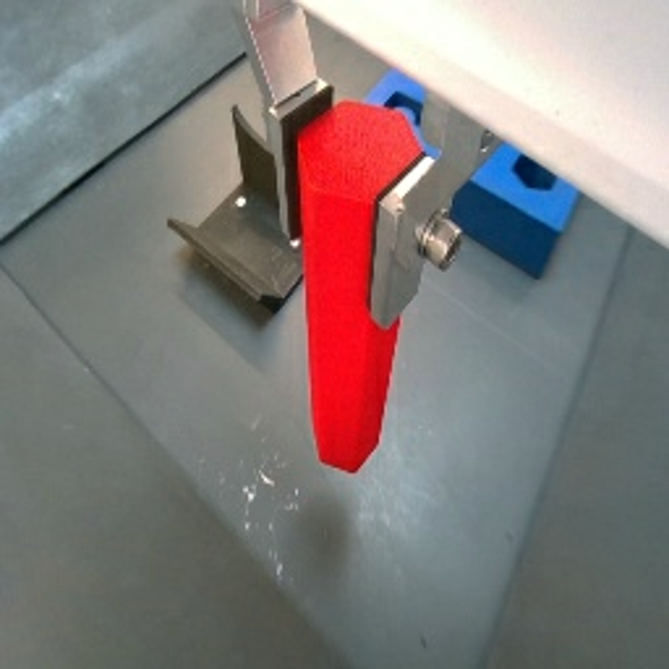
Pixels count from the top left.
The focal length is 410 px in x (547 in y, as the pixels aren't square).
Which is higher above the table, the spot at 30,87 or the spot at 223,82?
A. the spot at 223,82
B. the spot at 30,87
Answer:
B.
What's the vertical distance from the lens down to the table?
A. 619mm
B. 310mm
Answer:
B.
